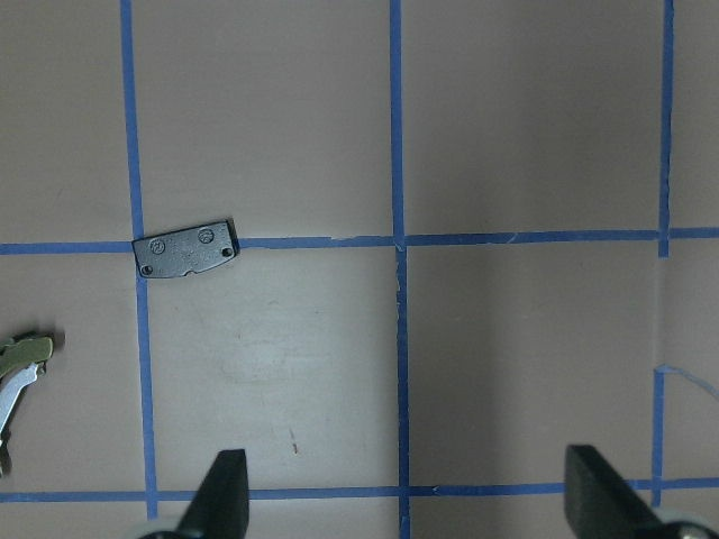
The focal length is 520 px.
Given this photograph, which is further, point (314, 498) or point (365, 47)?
point (314, 498)

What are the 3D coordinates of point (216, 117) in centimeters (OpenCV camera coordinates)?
(-13.2, -13.9, 47.0)

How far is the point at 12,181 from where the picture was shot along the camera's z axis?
1.558 ft

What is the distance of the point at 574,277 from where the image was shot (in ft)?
1.582

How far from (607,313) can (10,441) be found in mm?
576

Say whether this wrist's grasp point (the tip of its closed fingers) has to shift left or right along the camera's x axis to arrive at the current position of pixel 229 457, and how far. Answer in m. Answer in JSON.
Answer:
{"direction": "left", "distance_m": 0.048}

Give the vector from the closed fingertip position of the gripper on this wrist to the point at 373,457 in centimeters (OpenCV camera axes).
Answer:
(-0.2, 11.9, 33.5)

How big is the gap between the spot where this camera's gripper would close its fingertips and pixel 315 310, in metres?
0.330

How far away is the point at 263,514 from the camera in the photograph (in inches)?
19.68

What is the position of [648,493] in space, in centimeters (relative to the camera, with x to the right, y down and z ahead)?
(27.5, 21.3, 49.8)

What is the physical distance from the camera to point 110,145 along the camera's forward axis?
1.549 ft

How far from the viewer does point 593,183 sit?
18.72 inches

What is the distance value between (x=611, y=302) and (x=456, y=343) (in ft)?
0.487

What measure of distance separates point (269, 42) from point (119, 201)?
0.198 m

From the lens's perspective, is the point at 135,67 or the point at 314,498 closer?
the point at 135,67

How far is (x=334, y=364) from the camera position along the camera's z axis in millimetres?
488

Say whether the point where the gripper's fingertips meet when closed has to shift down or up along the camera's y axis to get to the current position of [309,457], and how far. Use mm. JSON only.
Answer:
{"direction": "down", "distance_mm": 120}

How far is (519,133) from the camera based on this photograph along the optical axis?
472 mm

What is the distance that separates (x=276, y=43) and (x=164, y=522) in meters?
0.461

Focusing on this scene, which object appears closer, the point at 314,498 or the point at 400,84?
the point at 400,84

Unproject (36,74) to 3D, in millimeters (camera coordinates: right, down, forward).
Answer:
(-294, -178, 467)

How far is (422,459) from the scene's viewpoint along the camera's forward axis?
496 millimetres

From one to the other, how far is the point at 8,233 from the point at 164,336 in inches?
6.75

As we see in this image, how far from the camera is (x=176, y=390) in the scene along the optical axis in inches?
19.31

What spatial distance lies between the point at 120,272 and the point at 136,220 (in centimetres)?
5.0
